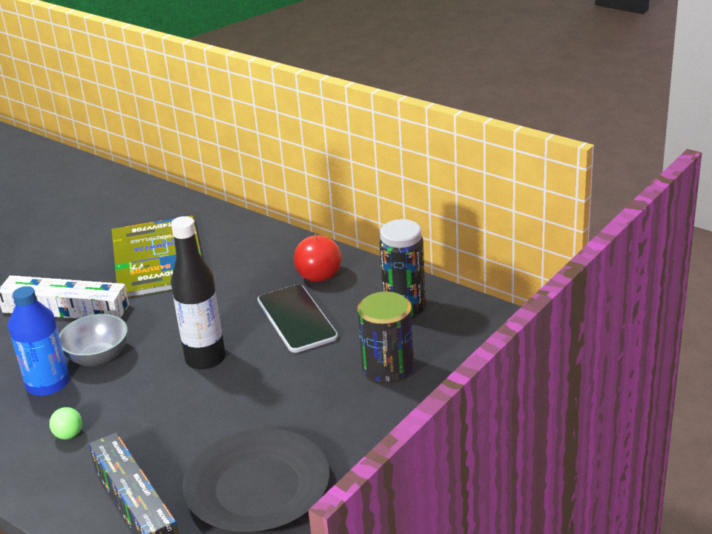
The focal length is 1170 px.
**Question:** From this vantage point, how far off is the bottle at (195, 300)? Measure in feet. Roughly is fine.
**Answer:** I'd say 5ft.

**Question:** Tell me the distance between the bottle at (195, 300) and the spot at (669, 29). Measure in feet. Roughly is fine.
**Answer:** It's about 10ft.

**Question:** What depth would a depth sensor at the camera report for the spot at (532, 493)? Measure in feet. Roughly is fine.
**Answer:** Approximately 4ft.

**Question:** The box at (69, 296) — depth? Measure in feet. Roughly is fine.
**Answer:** 6ft, roughly.

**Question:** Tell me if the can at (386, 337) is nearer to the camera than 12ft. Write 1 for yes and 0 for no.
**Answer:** 1

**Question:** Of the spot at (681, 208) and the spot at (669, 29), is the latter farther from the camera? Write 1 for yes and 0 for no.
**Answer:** 1

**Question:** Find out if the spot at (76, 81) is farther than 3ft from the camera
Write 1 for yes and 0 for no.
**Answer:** 1

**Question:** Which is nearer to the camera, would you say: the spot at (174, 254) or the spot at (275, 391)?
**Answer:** It's the spot at (275, 391).

